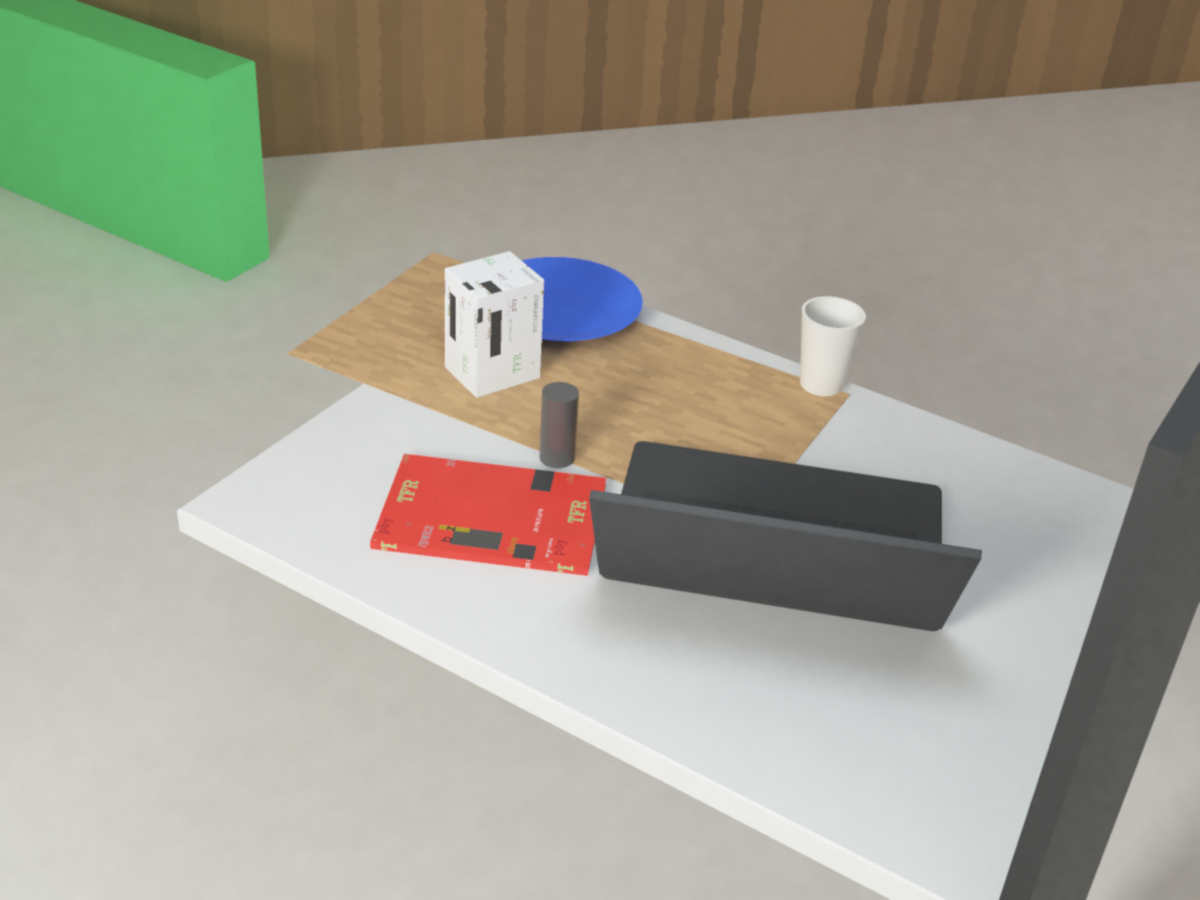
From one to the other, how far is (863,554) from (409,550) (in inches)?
16.95

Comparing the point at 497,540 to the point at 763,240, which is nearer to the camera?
the point at 497,540

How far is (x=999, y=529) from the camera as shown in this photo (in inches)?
59.35

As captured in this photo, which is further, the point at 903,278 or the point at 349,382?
the point at 903,278

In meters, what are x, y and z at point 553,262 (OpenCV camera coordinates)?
(-0.056, -0.224, 1.843)

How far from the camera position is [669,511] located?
122.5cm

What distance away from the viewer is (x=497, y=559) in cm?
141.7

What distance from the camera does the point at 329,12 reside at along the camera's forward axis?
3789 mm

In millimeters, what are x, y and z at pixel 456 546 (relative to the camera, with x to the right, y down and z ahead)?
(-132, 89, 1424)

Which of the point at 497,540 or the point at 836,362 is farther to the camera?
the point at 836,362

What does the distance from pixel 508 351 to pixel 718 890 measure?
37.19 inches

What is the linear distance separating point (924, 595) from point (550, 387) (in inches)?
16.94

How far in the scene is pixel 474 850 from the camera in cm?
220.6

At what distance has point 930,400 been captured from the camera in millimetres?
3220

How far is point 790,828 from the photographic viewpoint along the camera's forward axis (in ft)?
3.928

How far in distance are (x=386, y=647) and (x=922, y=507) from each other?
1.250 metres

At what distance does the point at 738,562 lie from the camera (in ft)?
4.287

